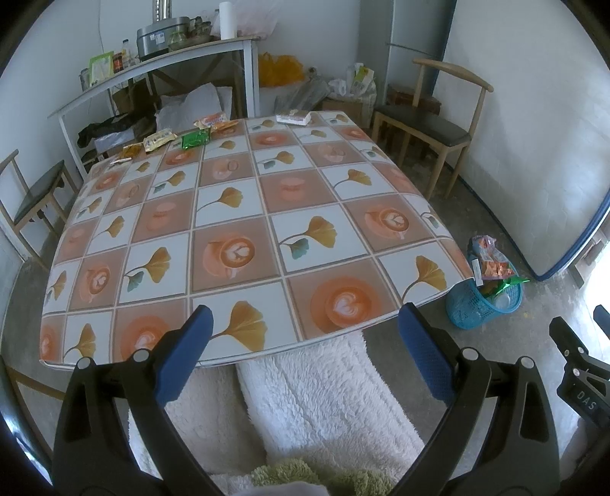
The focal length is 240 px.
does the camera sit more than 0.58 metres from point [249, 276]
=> no
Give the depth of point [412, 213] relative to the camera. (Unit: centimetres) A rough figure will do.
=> 31 centimetres
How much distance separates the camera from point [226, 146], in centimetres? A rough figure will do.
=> 44 centimetres
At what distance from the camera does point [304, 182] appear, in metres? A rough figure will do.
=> 0.35 metres
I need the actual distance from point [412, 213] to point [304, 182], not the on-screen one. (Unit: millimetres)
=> 166 millimetres
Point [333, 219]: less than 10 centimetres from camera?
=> no
